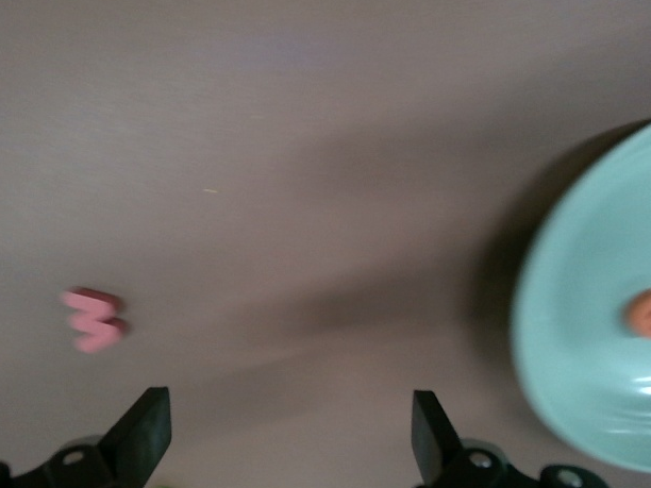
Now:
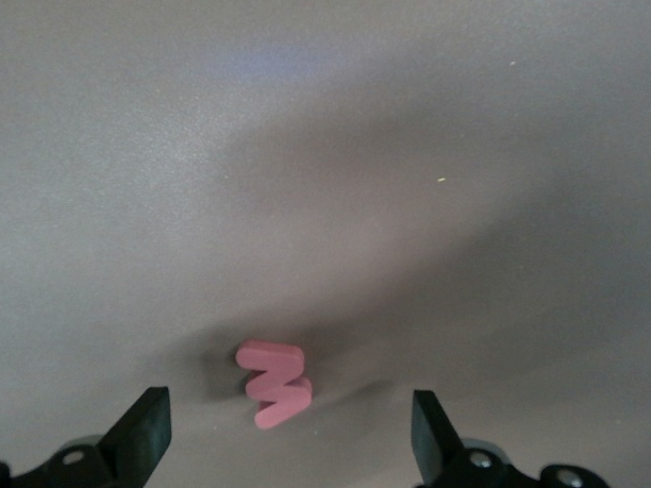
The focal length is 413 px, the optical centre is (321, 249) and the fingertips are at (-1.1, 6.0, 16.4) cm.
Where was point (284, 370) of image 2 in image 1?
[97, 310]
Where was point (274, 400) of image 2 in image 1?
[91, 332]
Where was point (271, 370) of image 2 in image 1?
[88, 310]
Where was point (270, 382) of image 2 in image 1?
[87, 318]
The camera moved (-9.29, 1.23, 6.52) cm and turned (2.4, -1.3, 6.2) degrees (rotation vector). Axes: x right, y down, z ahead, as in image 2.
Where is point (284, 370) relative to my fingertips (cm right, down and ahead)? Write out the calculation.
Match in image 1: (97, 310)
Lens distortion: small
Corrected for the turn = (97, 310) rotated by (-2.4, 1.3, -6.2) degrees = (116, 350)
Disparity in x = 116 - 284 = -168 px
Pixels from centre = 116 - 321 = -205 px
Depth = (focal length · move right - pixels from centre · move ahead) / disparity = (413 · (-9.29) - (-205) · 6.52) / (-168) = (-3836.77 - (-1336.6)) / (-168) = -2500.17 / (-168) = 14.9 cm
Right of the camera = (x - centre x) · depth / focal length = (284 - 321) · 14.9 / 413 = -1.3 cm
Down from the camera = (y - centre y) · depth / focal length = (370 - 249) · 14.9 / 413 = 4.4 cm
Offset = (right, down, depth) - fingertips = (-1.3, 4.4, 14.9) - (-1.1, 6.0, 16.4) = (-0.2, -1.6, -1.5) cm
Is that point where the fingertips would close? maybe
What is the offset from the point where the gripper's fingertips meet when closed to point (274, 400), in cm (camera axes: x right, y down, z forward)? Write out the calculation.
Match in image 1: (91, 332)
Lens distortion: small
Corrected for the turn = (91, 332) rotated by (-2.4, 1.3, -6.2) degrees = (112, 373)
Disparity in x = 112 - 274 = -162 px
Pixels from centre = 112 - 321 = -209 px
Depth = (focal length · move right - pixels from centre · move ahead) / disparity = (413 · (-9.29) - (-209) · 6.52) / (-162) = (-3836.77 - (-1362.68)) / (-162) = -2474.09 / (-162) = 15.3 cm
Right of the camera = (x - centre x) · depth / focal length = (274 - 321) · 15.3 / 413 = -1.7 cm
Down from the camera = (y - centre y) · depth / focal length = (400 - 249) · 15.3 / 413 = 5.6 cm
Offset = (right, down, depth) - fingertips = (-1.7, 5.6, 15.3) - (-1.1, 6.0, 16.4) = (-0.6, -0.4, -1.1) cm
Is that point where the fingertips would close? yes
